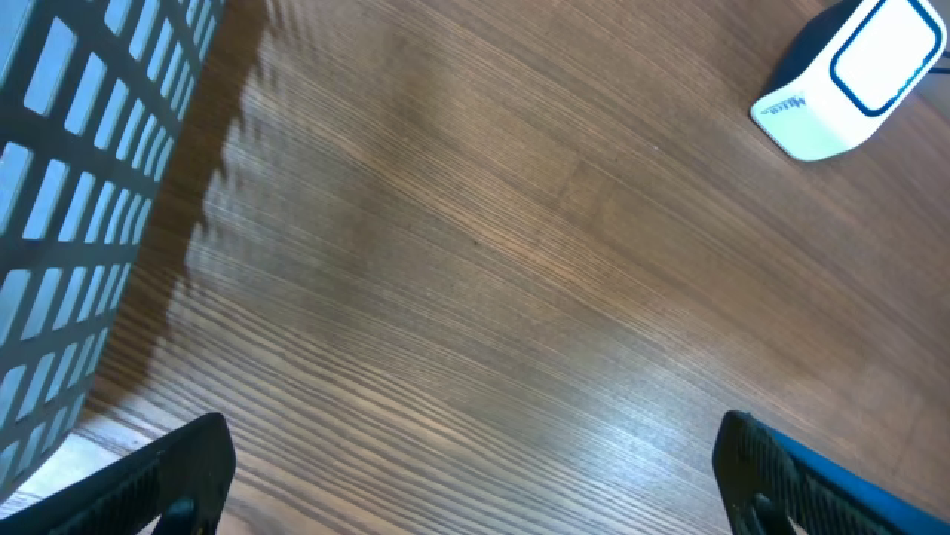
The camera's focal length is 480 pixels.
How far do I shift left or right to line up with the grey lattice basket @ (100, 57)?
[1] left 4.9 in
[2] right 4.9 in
1
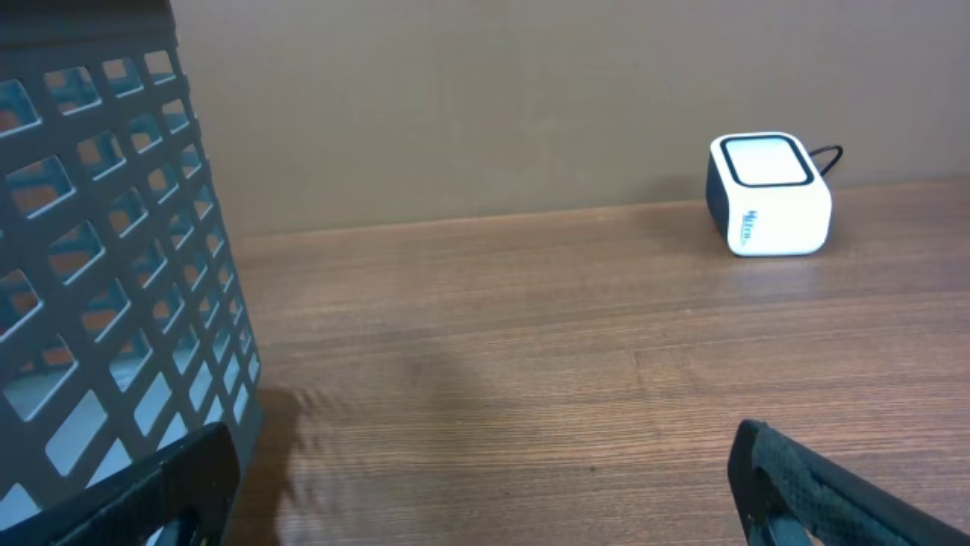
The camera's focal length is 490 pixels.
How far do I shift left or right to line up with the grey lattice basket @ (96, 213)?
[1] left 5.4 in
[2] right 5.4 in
1
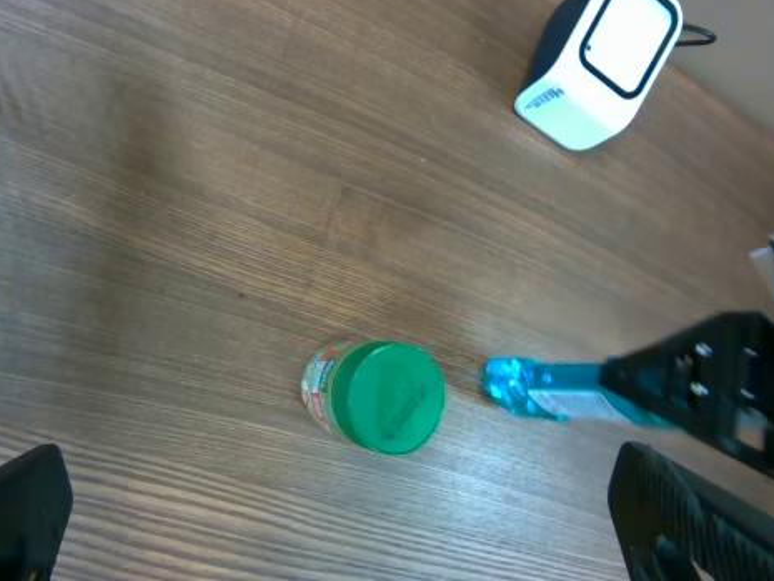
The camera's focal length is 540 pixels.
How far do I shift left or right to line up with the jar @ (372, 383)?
Right 0.7 in.
